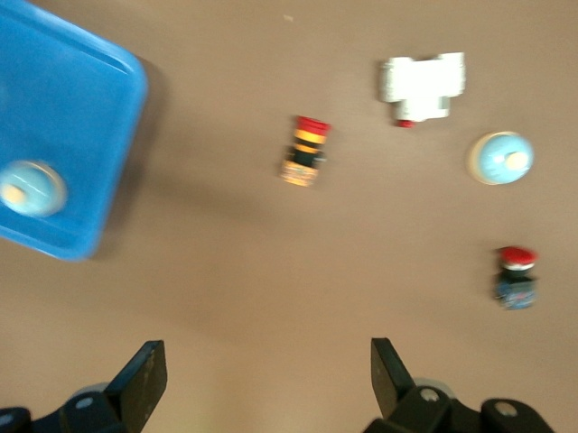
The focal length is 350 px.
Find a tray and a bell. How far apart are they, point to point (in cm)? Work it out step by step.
Tray: at (73, 108), depth ≈ 40.6 cm
Bell: at (27, 188), depth ≈ 39.2 cm
Offset across the image ≈ 10.5 cm
Depth offset = 40.6 - 39.2 = 1.4 cm
Distance = √(offset across the image² + depth offset²) = √(10.5² + 1.4²) = 10.6 cm
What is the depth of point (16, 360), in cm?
50.7
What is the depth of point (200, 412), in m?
0.537
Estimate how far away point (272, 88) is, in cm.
40.7
